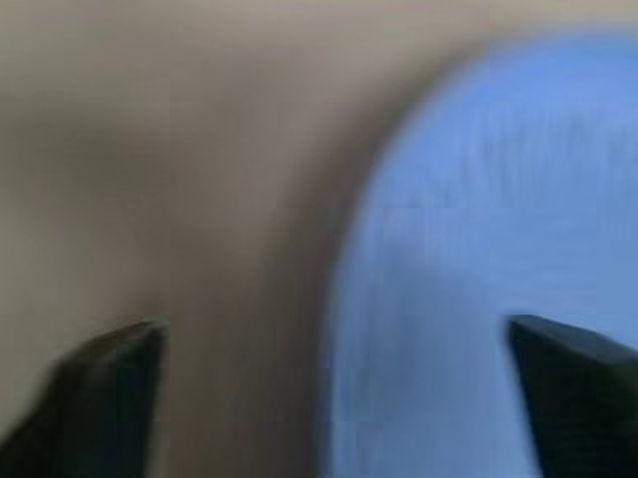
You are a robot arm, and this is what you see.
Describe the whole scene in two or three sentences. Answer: A blurry close-up shows a smooth blue object with a rounded edge on the right, against a plain brownish-grey surface. Two dark gripper fingertips poke in at the lower left and lower right, with the right one in front of the blue object. Soft shadows fall across the surface to the left of the blue object.
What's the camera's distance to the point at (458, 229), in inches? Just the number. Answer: 6
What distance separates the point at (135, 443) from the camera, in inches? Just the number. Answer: 3
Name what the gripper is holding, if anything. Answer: Nothing appears to be held
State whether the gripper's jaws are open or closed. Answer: Open
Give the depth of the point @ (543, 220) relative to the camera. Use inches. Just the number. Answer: 7
